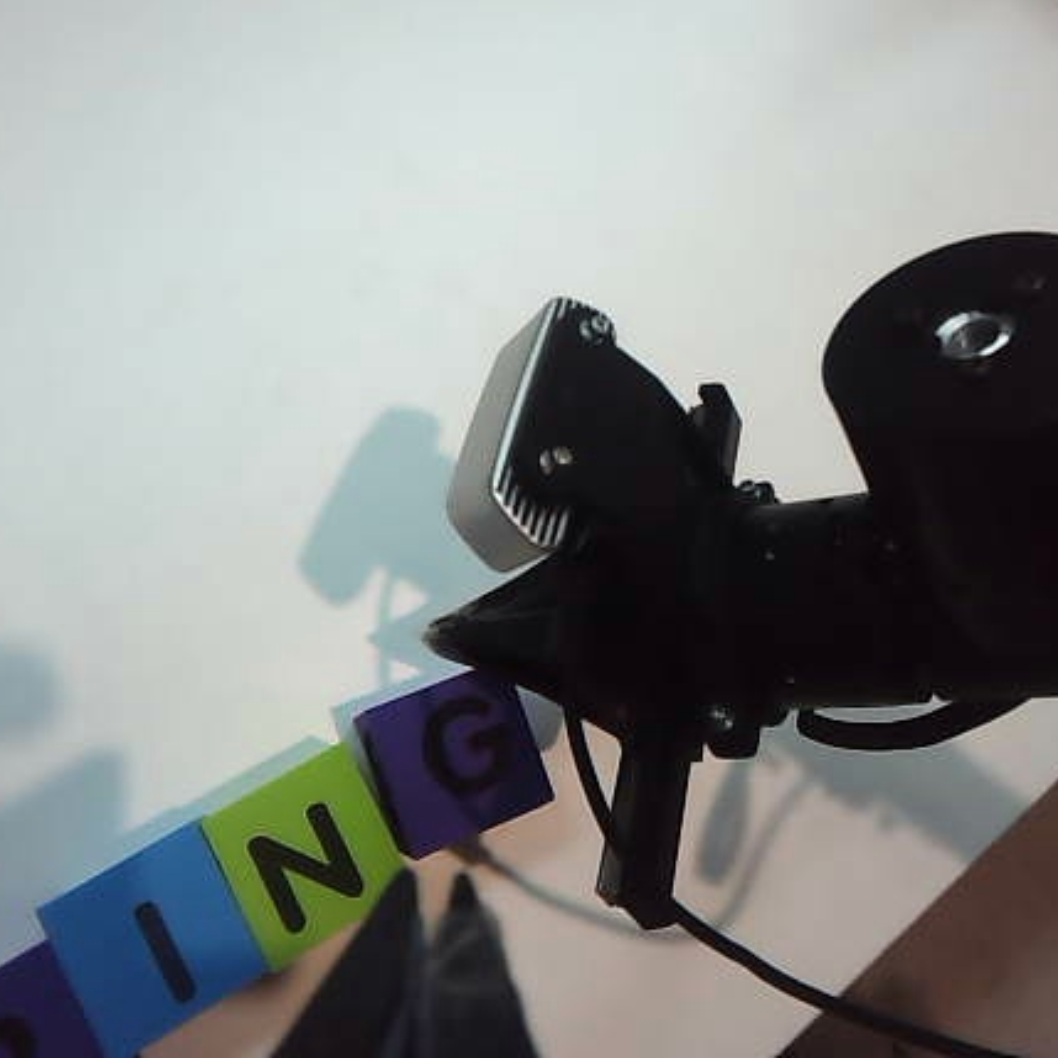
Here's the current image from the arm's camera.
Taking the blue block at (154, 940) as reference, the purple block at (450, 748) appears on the right side in the photo.
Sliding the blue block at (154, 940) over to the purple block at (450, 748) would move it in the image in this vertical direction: up.
